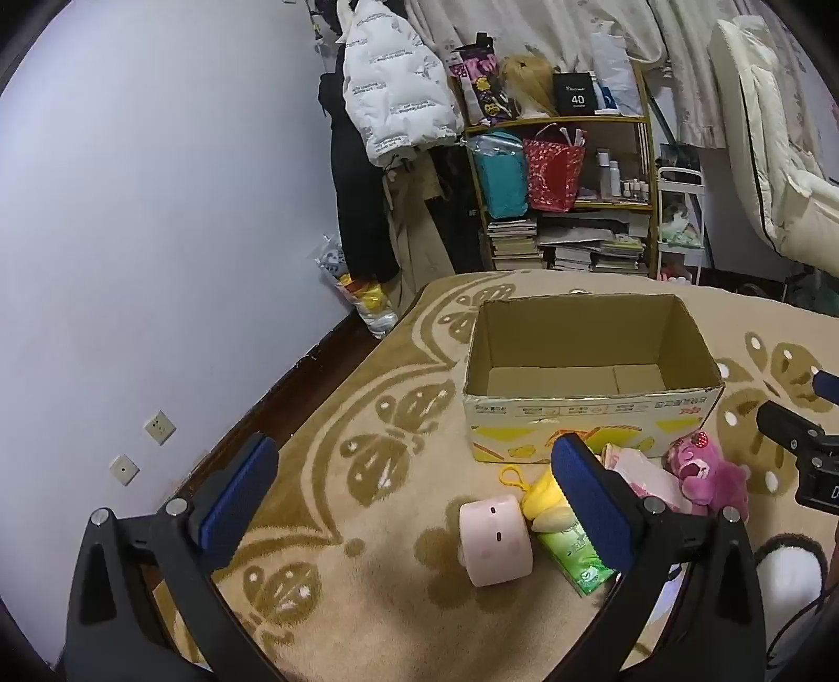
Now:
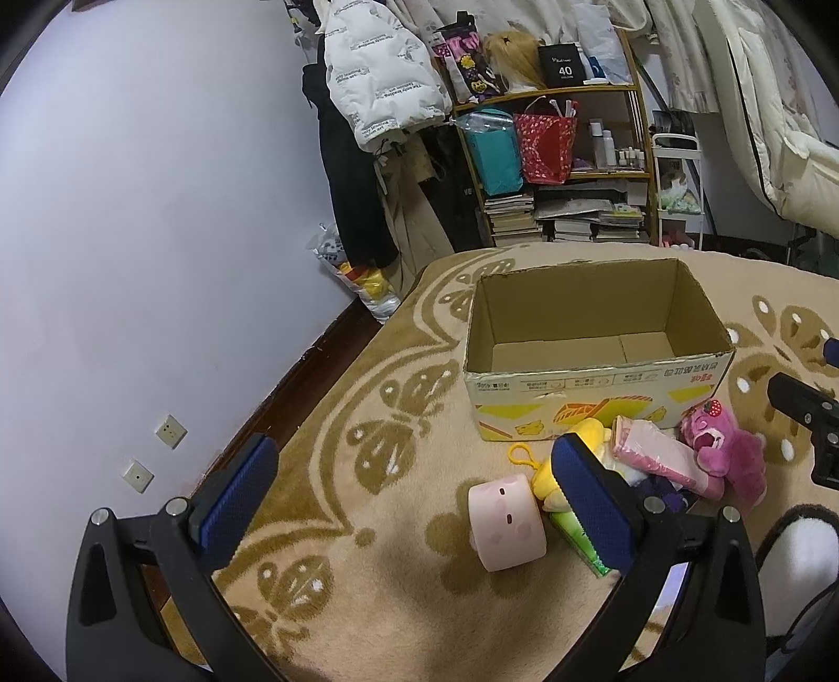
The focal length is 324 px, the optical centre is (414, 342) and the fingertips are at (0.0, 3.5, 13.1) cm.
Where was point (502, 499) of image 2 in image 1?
[493, 518]
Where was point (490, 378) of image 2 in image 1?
[488, 401]
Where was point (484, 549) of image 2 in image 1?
[472, 564]
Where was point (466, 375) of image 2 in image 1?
[465, 397]
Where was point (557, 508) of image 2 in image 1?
[545, 528]
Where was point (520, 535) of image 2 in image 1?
[509, 552]
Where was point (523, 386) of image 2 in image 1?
[519, 411]
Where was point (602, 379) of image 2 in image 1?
[595, 407]
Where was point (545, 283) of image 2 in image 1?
[545, 311]
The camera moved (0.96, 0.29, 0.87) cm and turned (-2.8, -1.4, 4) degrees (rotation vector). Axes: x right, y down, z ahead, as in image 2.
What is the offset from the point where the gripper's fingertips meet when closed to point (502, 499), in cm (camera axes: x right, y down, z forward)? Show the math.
In image 1: (493, 518)
Lens distortion: too large to triangulate
Depth: about 22.2 cm
Right of the camera: about 6.8 cm
Down from the camera: about 12.1 cm
Offset = (right, down, depth) - fingertips = (6.8, 12.1, 22.2) - (0.0, 3.5, 13.1) = (6.8, 8.6, 9.1) cm
Between the fingers? no
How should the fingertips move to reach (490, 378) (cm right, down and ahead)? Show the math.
In image 1: (488, 401)
Lens distortion: small
Without the rotation = (488, 401) rotated by (2.8, 1.4, -4) degrees = (499, 380)
Shift in x = 499 - 490 = 9 px, too small to triangulate
Depth: about 24.8 cm
Right of the camera = (x - centre x) * depth / focal length = (490 - 414) * 24.8 / 324 = 5.8 cm
Down from the camera = (y - centre y) * depth / focal length = (378 - 342) * 24.8 / 324 = 2.8 cm
Offset = (right, down, depth) - fingertips = (5.8, 2.8, 24.8) - (0.0, 3.5, 13.1) = (5.8, -0.7, 11.7) cm
Between the fingers? no
